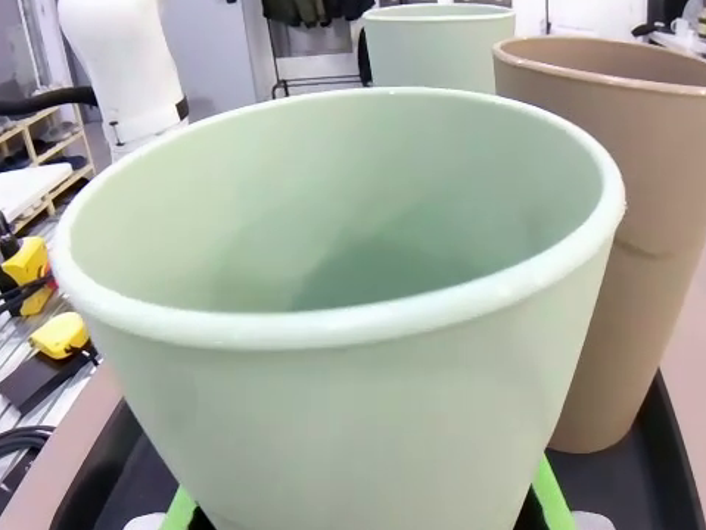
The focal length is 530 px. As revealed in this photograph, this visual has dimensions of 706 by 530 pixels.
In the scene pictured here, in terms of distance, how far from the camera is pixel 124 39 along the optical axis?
510 millimetres

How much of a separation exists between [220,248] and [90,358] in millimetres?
485

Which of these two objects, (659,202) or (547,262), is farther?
(659,202)

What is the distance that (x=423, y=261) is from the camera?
0.388 ft

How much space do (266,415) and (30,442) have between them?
0.46m

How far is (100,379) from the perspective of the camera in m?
0.28

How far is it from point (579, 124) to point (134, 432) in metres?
0.23

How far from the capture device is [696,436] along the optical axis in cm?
20.6

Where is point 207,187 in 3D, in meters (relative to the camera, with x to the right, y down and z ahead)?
(-0.029, -0.016, 0.104)

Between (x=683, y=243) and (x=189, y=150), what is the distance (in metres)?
0.14

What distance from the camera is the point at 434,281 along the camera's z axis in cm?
11.9

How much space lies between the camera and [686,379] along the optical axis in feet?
0.78

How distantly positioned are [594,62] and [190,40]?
158.18 inches

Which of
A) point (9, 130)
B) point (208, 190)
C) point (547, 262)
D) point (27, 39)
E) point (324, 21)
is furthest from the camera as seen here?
point (324, 21)

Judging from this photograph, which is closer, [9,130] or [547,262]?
[547,262]

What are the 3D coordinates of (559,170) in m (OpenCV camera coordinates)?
(0.035, -0.017, 0.085)

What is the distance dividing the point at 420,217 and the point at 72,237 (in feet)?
0.23

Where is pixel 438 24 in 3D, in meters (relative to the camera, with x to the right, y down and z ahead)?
(0.041, -0.119, 0.244)

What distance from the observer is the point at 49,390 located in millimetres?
484

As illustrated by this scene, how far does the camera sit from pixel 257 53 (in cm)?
375.1

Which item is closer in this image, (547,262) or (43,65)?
(547,262)

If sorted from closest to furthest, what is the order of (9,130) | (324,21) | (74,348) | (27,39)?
(74,348) < (9,130) < (27,39) < (324,21)

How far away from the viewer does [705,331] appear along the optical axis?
0.865 feet
